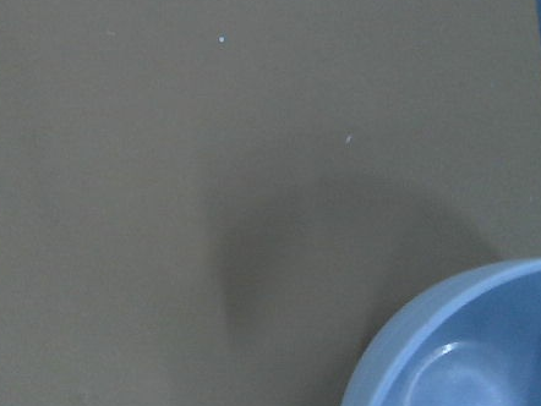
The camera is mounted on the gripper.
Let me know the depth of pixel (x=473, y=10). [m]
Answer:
around 0.220 m
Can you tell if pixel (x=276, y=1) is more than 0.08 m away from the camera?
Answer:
yep
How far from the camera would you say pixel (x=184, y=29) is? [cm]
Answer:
around 19.5 cm
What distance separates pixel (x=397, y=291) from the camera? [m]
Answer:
around 0.221 m
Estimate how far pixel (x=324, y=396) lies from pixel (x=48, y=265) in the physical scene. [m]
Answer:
around 0.112 m
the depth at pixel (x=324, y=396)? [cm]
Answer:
around 21.7 cm
